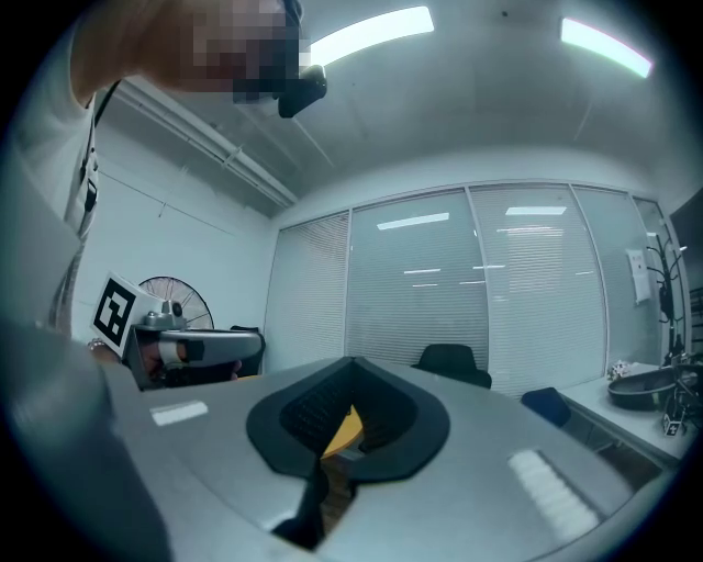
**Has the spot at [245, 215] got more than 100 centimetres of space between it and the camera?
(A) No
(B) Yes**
(B)

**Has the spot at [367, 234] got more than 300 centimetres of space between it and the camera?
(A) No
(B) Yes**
(A)

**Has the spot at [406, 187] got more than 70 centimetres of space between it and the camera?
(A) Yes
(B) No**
(A)

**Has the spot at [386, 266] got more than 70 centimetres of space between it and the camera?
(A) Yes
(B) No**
(A)

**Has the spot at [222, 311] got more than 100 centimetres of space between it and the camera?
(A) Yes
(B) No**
(A)

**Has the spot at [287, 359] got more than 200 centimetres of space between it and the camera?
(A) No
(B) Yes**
(A)

